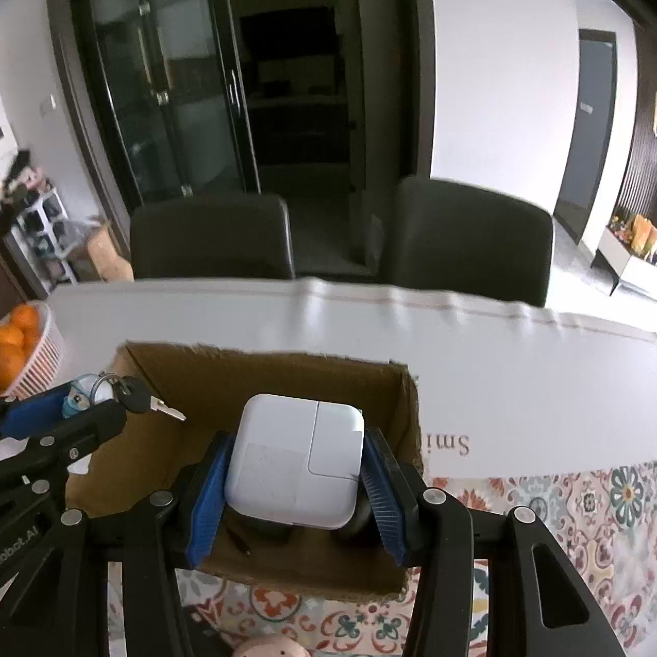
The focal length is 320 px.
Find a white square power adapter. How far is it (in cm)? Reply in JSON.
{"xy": [298, 452], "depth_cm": 10.0}
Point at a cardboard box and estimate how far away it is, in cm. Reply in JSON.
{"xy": [209, 382], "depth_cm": 25.6}
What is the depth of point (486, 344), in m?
0.39
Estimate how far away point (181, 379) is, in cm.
26.2
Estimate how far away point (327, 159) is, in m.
2.57
